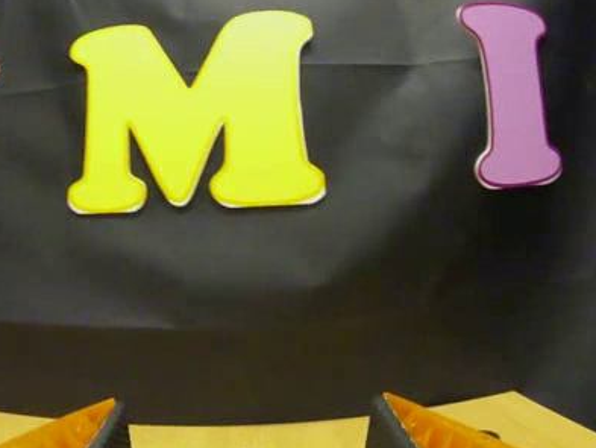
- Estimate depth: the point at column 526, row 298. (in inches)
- 25.9 inches
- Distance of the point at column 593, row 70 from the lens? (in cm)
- 66.4 centimetres
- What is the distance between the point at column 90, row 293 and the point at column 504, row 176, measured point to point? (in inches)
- 23.0 inches
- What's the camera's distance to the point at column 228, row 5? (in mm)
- 615 millimetres
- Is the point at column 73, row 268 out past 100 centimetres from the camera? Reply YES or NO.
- NO
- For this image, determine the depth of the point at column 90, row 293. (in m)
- 0.584 metres
